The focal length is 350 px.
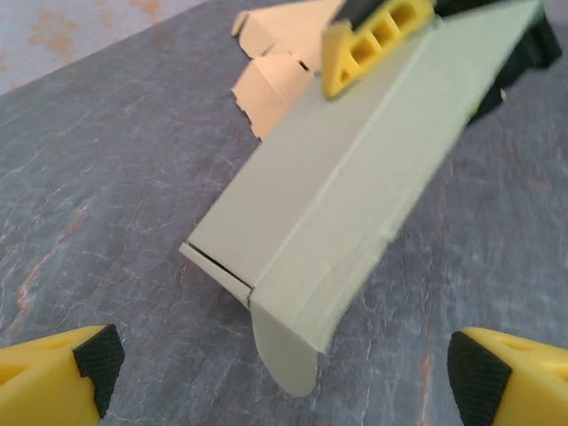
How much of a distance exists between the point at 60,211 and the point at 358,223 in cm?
26.5

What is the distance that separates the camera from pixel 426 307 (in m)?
0.218

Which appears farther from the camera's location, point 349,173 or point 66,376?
point 349,173

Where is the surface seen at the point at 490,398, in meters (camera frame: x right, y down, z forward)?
(0.046, 0.040, 0.076)

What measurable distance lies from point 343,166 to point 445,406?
0.143 m

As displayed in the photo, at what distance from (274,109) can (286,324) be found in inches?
9.93

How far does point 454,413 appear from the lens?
0.592 ft

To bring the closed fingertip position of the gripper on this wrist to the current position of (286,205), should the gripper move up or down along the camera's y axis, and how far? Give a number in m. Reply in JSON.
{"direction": "up", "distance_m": 0.038}

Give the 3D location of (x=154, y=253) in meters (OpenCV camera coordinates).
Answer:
(-0.090, 0.029, 0.252)

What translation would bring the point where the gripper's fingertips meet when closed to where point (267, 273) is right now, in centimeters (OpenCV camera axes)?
(-0.6, -1.3, 3.2)

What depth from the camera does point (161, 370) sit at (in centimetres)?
20.0

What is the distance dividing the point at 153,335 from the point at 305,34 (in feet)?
1.186

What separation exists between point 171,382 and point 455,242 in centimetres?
20.8

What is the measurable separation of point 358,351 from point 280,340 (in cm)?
11.1

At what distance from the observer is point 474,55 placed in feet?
0.439

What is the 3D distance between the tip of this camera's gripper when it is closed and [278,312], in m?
0.017

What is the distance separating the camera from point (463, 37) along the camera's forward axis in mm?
144

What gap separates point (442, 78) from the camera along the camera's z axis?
0.135 meters

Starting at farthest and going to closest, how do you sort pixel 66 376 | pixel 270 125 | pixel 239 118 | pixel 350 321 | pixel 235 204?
pixel 239 118, pixel 270 125, pixel 350 321, pixel 235 204, pixel 66 376

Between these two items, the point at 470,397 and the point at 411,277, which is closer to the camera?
the point at 470,397

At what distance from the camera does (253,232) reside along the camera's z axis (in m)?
0.153

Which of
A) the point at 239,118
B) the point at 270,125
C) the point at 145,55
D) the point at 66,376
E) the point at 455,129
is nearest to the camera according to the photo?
the point at 66,376

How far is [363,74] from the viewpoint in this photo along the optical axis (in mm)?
178

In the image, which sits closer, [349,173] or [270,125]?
[349,173]

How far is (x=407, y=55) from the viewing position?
155 millimetres

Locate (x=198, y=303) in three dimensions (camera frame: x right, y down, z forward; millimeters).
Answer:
(-53, 58, 226)

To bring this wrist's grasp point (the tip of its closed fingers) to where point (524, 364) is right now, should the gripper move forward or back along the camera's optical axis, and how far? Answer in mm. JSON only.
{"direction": "back", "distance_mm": 26}
